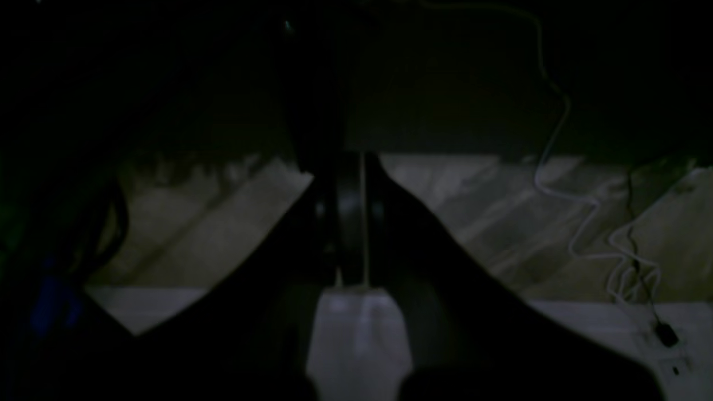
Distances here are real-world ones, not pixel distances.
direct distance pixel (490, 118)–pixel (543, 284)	710 mm
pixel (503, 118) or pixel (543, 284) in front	pixel (503, 118)
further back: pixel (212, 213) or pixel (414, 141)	pixel (212, 213)
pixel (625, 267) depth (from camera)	1037 mm
